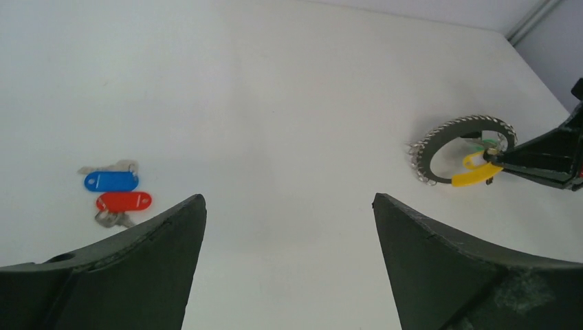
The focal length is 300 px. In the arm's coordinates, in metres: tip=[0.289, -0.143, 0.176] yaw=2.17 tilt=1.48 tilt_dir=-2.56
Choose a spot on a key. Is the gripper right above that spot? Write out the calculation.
Key: at (126, 165)
Spot straight below the gripper: (244, 280)
Gap right in the image ≈ -0.135 m
Gap up in the image ≈ 0.108 m
Image right, in the arm's axes = (cos(yaw), sin(yaw)) = (cos(2.17), sin(2.17)) = (-0.564, 0.826)
Image up, in the arm's axes = (-sin(yaw), cos(yaw)) = (-0.826, -0.564)
Move = gap right × image right + gap up × image up = -0.135 × (-0.564, 0.826) + 0.108 × (-0.826, -0.564) = (-0.013, -0.172) m
Target = tip + move = (0.289, -0.143) + (-0.013, -0.172) = (0.276, -0.315) m
Distance to move = √((-0.013)² + (-0.172)²) = 0.172 m
Lined up (within 0.02 m)? 0.172 ≥ 0.02, so no
